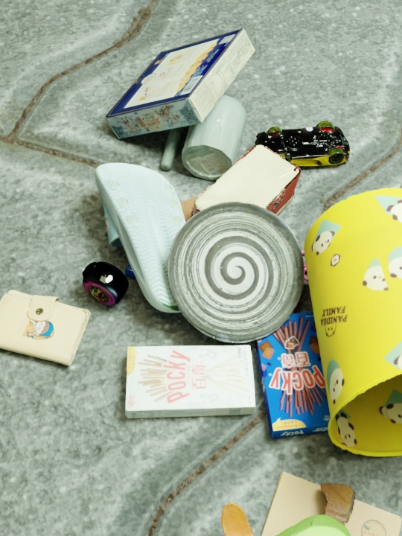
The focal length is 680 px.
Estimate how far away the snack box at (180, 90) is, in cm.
103.8
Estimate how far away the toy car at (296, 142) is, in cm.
105.5
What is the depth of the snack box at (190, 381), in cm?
84.2
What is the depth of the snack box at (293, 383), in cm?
85.8
